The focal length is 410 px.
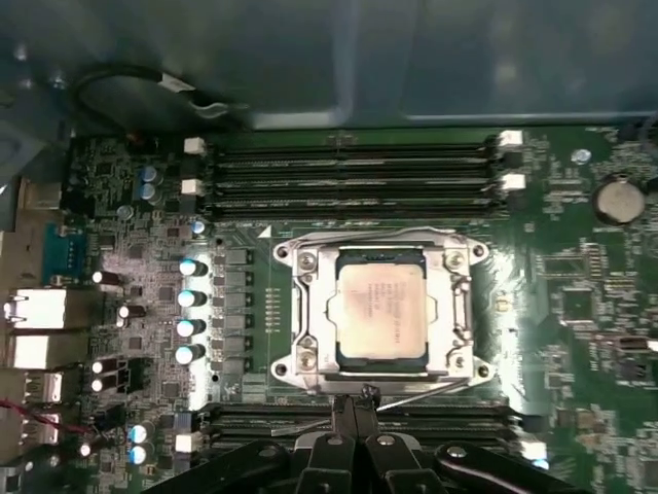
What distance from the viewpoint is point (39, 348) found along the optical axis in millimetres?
174

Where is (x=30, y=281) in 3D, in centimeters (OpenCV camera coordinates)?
(-13.9, 1.3, 18.8)

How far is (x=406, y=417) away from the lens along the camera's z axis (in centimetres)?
18.6

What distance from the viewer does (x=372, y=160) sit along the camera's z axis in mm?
204

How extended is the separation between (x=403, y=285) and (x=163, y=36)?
0.454 feet

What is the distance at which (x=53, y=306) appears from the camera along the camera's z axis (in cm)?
17.5

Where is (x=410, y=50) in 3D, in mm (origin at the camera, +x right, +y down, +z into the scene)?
(30, -74, 148)

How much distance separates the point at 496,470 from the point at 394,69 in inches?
5.54

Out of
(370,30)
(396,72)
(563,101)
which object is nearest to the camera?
(370,30)

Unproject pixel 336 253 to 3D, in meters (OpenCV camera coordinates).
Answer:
(0.004, 0.000, 0.194)

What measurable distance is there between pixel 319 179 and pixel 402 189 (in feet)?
0.14

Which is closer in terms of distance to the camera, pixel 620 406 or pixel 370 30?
pixel 370 30

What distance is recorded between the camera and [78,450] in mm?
195

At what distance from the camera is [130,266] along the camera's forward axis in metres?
0.21

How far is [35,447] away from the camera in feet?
0.61

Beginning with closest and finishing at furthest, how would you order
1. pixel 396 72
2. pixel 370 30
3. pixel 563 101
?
pixel 370 30 < pixel 396 72 < pixel 563 101

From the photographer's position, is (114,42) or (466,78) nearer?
(114,42)

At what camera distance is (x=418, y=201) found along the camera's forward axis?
201 mm

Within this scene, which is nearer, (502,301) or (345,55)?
(345,55)

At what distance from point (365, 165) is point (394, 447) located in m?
0.14

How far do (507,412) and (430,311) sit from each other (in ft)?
0.19

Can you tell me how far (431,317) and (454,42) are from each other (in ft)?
0.37

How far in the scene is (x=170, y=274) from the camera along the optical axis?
0.20 metres
